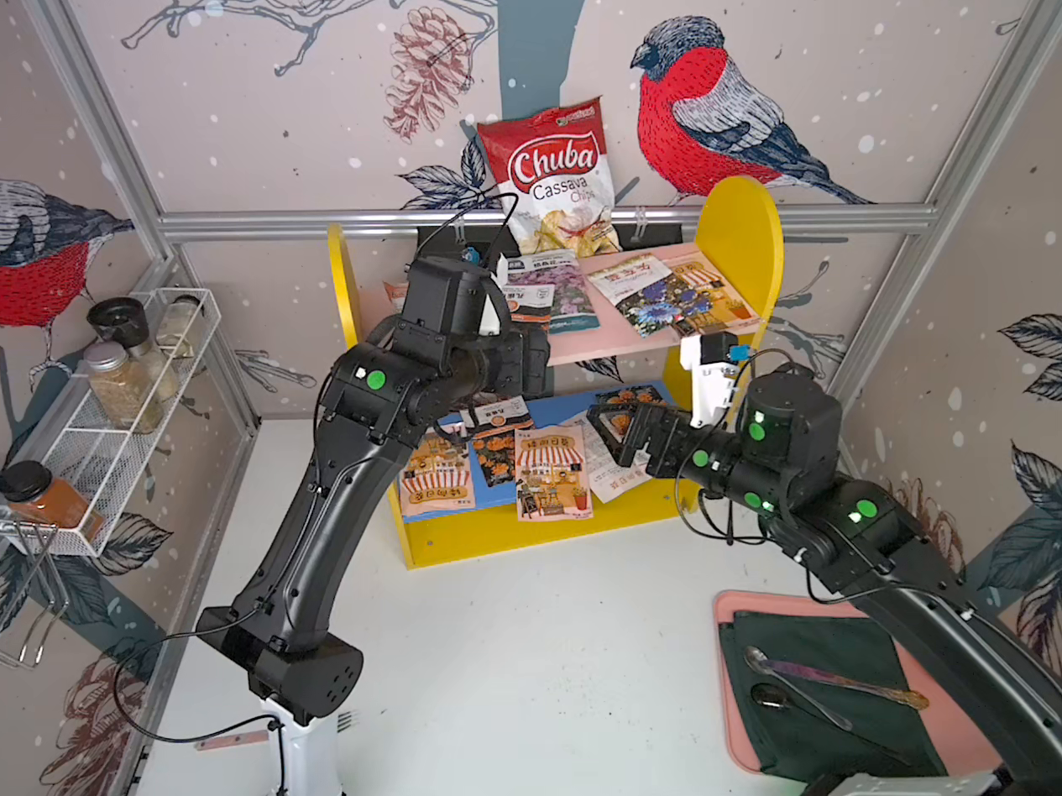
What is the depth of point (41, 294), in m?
0.754
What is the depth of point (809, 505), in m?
0.520
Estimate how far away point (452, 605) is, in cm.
96.7
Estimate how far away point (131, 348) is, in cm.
76.0
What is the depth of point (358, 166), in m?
0.920
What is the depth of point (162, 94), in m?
0.825
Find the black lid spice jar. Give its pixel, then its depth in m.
(122, 321), 0.741 m
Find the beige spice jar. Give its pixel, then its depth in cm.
(123, 396), 73.4 cm
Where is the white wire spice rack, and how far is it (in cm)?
(65, 489), 64.0 cm
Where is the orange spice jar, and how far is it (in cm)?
(67, 507), 64.2 cm
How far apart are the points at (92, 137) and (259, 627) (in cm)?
77.5
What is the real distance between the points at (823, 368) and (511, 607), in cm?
80.0
